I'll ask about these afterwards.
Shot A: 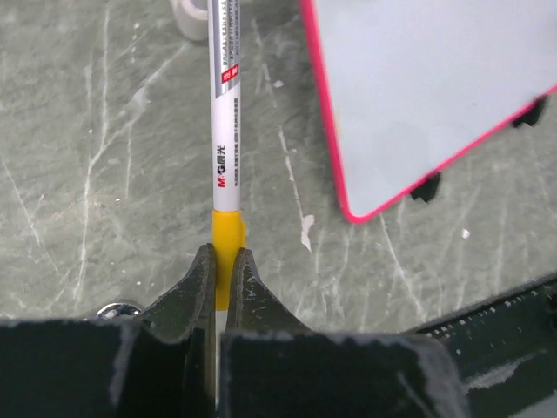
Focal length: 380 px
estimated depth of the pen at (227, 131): 5 inches
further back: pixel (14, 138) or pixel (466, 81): pixel (466, 81)
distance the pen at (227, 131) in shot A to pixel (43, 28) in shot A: 10 inches
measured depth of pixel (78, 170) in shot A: 11 inches
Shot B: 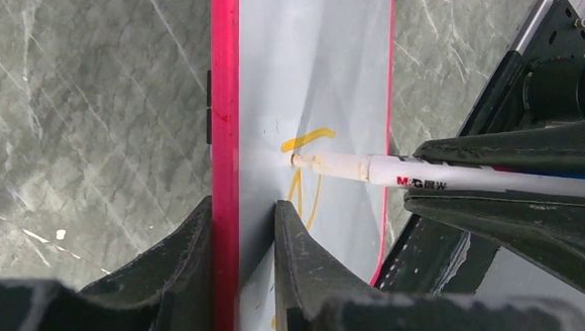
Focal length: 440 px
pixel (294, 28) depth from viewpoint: 6 inches
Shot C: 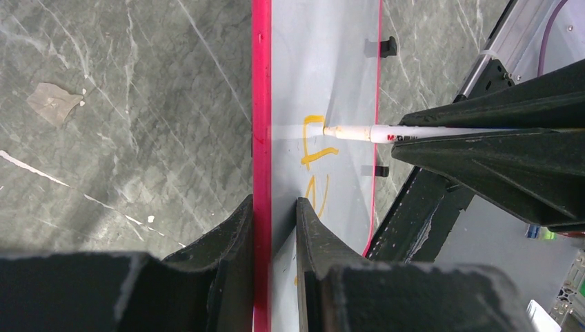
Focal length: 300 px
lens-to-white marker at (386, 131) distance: 6 inches
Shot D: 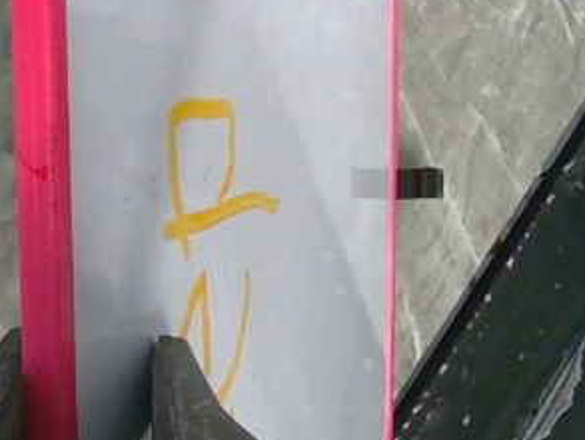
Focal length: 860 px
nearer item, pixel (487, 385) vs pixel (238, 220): pixel (238, 220)
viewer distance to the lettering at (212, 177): 7 inches
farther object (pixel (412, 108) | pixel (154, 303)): pixel (412, 108)
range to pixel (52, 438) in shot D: 4 inches
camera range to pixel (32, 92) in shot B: 11 inches
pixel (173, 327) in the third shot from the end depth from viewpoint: 3 inches
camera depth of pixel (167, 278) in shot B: 3 inches
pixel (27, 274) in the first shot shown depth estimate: 10 inches
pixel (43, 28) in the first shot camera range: 11 inches
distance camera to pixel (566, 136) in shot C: 4 inches
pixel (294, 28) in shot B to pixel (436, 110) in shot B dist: 12 inches
